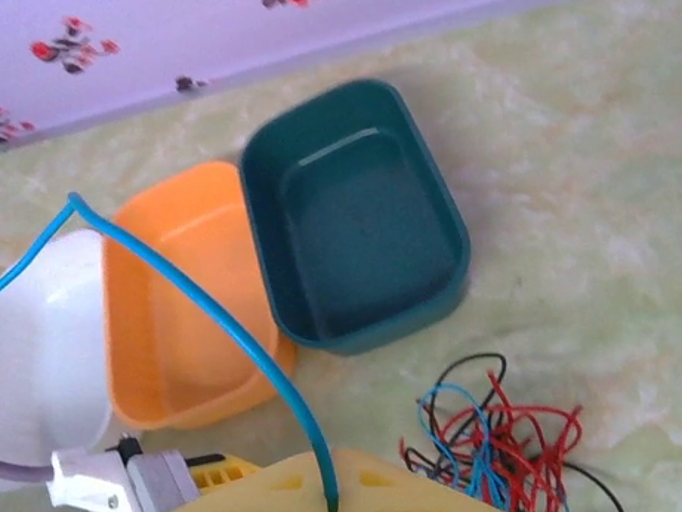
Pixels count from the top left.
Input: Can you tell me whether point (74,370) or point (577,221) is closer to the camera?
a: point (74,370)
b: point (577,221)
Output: b
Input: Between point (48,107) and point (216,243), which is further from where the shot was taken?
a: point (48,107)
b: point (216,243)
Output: a
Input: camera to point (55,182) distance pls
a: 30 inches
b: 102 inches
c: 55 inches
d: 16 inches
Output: a
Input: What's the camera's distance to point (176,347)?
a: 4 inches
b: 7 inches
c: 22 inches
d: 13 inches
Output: c
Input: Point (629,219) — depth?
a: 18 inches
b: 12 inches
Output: a
